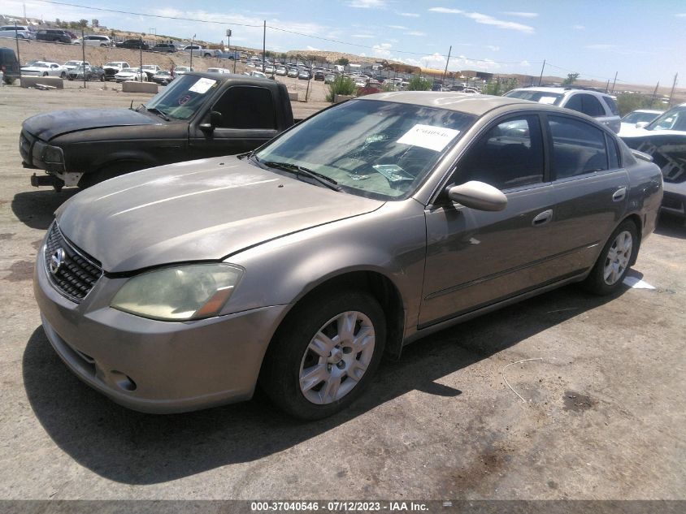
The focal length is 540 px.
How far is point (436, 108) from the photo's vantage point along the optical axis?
359cm

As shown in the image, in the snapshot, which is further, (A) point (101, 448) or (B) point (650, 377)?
(B) point (650, 377)

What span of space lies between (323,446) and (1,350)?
2.02 metres

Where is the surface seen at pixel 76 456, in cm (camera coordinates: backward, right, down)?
(-238, -118, 89)

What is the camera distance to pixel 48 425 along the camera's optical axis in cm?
256

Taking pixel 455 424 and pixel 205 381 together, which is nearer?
pixel 205 381

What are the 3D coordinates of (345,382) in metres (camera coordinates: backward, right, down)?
(-2.86, 0.02, 0.67)

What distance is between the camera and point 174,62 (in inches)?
2011

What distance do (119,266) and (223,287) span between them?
49 cm

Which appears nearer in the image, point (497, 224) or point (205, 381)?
point (205, 381)

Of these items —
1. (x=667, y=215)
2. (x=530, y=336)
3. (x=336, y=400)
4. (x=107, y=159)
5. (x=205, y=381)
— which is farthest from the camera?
(x=667, y=215)

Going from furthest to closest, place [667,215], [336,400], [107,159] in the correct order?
1. [667,215]
2. [107,159]
3. [336,400]

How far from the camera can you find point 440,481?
8.02ft

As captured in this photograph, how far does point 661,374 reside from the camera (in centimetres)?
361

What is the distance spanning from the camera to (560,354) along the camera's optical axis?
376cm

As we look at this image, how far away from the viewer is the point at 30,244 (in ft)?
16.0

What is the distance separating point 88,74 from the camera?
36139 millimetres

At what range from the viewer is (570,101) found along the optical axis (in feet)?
36.2

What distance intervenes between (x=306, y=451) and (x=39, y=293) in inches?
60.9

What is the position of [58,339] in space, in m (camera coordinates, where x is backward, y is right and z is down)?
(-2.66, -1.41, 0.41)

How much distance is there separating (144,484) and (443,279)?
6.11 ft

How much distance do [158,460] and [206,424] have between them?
0.33 metres

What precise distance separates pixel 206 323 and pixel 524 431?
180 centimetres
